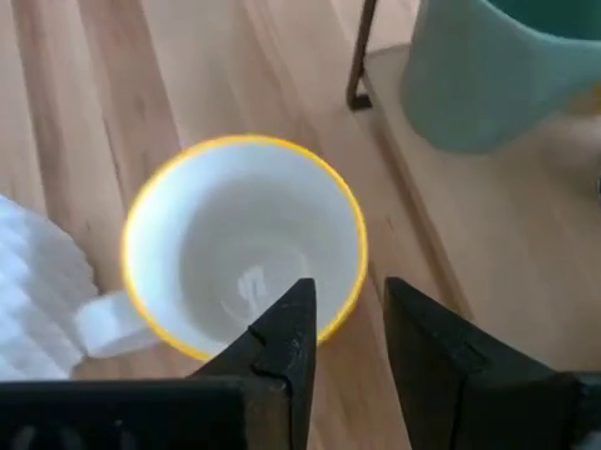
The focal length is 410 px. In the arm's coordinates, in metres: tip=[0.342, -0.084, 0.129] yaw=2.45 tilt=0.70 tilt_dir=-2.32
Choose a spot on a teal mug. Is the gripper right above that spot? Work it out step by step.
Teal mug: pixel (522, 69)
Spot straight below the gripper: (323, 335)
Error right in the image ≈ 0.065 m
Error up in the image ≈ 0.084 m
Image right, in the arm's axes = (cos(yaw), sin(yaw)) = (cos(2.45), sin(2.45)) = (-0.770, 0.638)
Image up, in the arm's axes = (-sin(yaw), cos(yaw)) = (-0.638, -0.770)
Move = error right · image right + error up · image up = 0.065 · (-0.770, 0.638) + 0.084 · (-0.638, -0.770) = (-0.104, -0.023) m
New position = tip + move = (0.342, -0.084) + (-0.104, -0.023) = (0.238, -0.107) m
Length of the move = √((-0.104)² + (-0.023)²) = 0.107 m
Lined up (within 0.02 m)? 0.107 ≥ 0.02, so no
